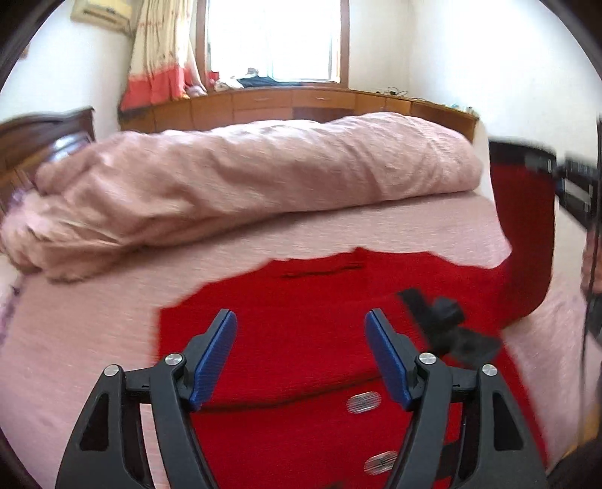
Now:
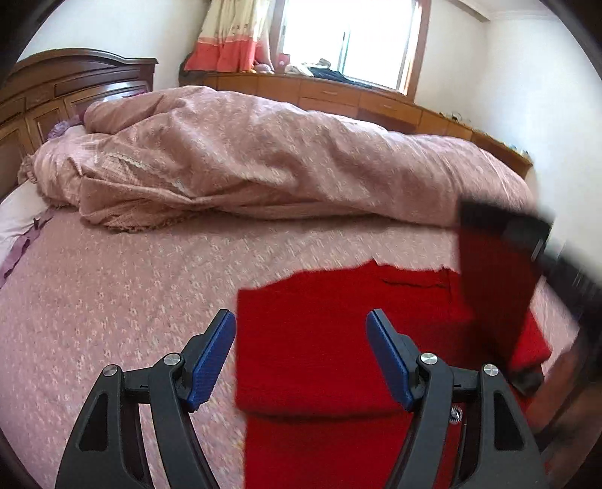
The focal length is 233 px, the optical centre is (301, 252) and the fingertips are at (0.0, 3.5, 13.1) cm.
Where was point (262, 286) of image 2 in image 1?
[177, 304]
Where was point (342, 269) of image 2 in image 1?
[242, 274]
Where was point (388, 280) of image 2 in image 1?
[291, 274]
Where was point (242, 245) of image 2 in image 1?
[163, 271]
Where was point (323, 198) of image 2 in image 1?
[220, 214]
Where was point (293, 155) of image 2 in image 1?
[183, 184]
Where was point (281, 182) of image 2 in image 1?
[179, 211]
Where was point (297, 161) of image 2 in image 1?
[187, 188]
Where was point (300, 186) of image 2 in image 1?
[197, 209]
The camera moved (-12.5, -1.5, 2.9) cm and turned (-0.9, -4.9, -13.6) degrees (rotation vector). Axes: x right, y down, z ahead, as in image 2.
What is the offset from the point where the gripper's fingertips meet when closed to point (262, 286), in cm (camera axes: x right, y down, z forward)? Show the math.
In image 1: (177, 304)
Lens distortion: too large to triangulate
Estimated depth ~ 28.3 cm
Right of the camera = (x - centre x) * depth / focal length = (262 - 301) * 28.3 / 233 = -4.7 cm
Down from the camera = (y - centre y) * depth / focal length = (286 - 252) * 28.3 / 233 = 4.1 cm
From the fingertips = (right, down, depth) - fingertips = (-4.7, 4.1, 28.3) - (0.0, 3.5, 13.1) = (-4.7, 0.6, 15.2) cm
Between the fingers? no
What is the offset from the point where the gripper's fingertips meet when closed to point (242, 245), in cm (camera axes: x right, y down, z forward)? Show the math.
In image 1: (163, 271)
Lens distortion: too large to triangulate
Estimated depth ~ 34.9 cm
Right of the camera ~ -9.1 cm
Down from the camera ~ -1.2 cm
From the fingertips = (right, down, depth) - fingertips = (-9.1, -1.2, 34.9) - (0.0, 3.5, 13.1) = (-9.1, -4.7, 21.8) cm
Between the fingers? no
